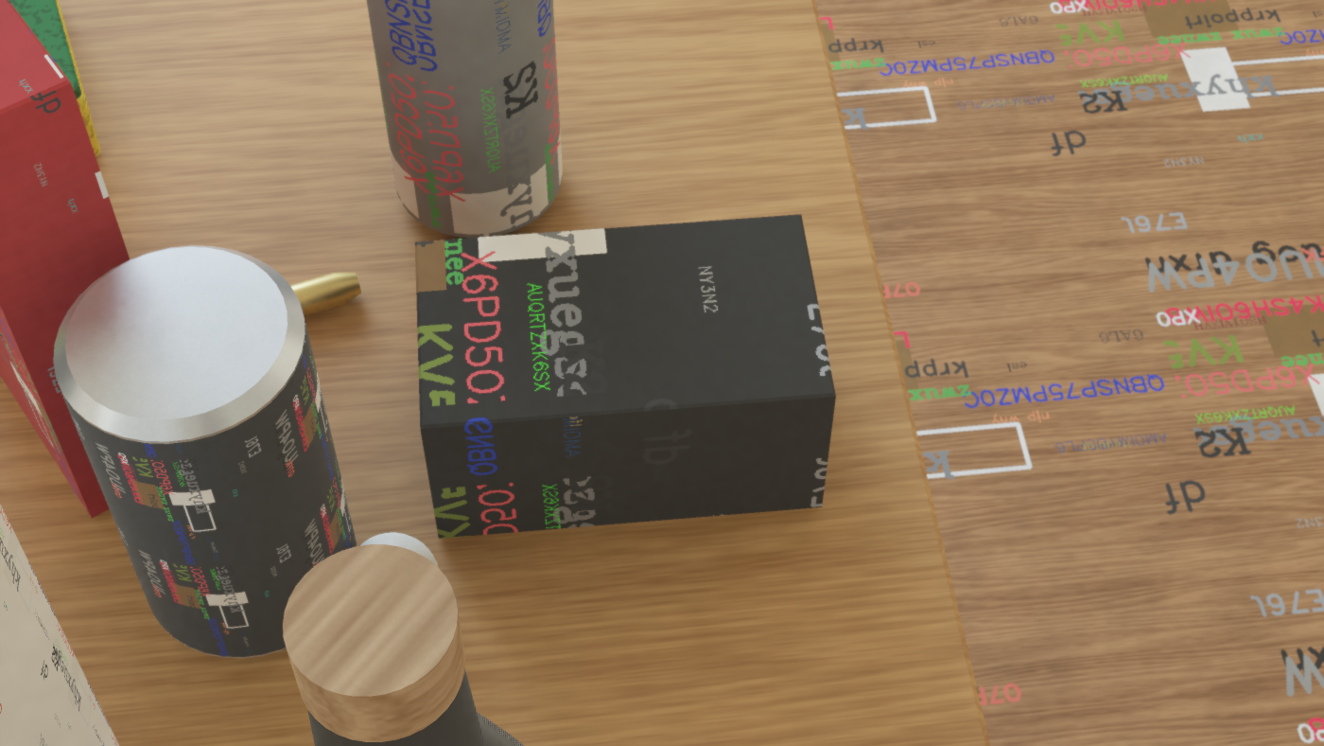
Is it the box seen at [621, 375] or the can seen at [206, 439] that's farther from the camera?
Answer:
The box, by depth.
Checking: how far is the point at [436, 351] from my camera right now (centimetres)?
Answer:
Depth: 58.1 centimetres.
Where along the depth axis is the point at [391, 737], counting from the camera (centimetres)?
Answer:
About 33.6 centimetres from the camera.
